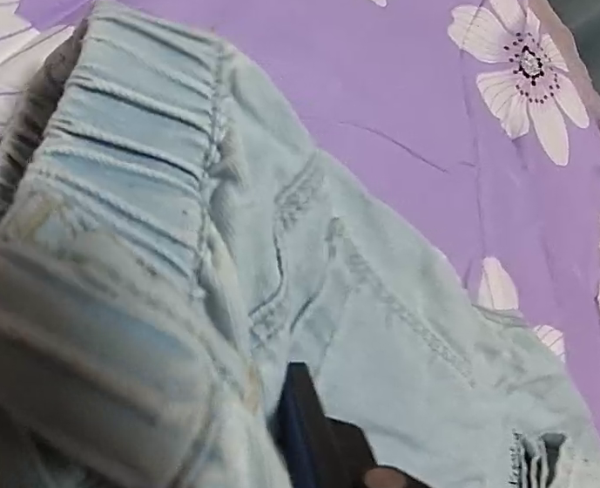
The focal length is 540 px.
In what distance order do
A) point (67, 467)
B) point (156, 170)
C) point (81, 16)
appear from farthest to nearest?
point (81, 16)
point (156, 170)
point (67, 467)

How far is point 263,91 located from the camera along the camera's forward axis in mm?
117

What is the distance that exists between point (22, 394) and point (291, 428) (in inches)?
2.07

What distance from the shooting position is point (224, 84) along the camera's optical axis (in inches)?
4.29

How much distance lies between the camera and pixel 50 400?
59mm

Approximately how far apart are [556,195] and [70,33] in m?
0.503

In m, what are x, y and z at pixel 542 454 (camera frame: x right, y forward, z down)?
(0.129, 0.240, 0.106)

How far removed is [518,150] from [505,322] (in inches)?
11.55

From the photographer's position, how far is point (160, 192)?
8.9 centimetres

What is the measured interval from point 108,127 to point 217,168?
22 millimetres

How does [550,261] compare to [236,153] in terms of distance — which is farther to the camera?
[550,261]

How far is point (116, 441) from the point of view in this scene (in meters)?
0.062

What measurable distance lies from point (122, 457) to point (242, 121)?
7.3 centimetres

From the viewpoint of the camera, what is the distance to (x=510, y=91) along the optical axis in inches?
21.31

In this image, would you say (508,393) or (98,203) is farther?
(508,393)

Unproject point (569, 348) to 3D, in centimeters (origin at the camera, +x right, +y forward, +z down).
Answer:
(21.2, 37.3, 7.9)

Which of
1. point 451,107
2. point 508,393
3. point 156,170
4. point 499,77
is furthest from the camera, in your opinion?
point 499,77

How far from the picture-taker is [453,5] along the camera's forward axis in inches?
21.05

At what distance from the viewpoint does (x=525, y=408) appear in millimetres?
248

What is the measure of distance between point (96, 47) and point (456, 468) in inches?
7.02

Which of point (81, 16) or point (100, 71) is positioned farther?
point (81, 16)

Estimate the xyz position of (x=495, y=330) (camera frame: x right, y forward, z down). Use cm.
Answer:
(9.6, 24.6, 4.1)

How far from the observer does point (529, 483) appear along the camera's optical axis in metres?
0.226
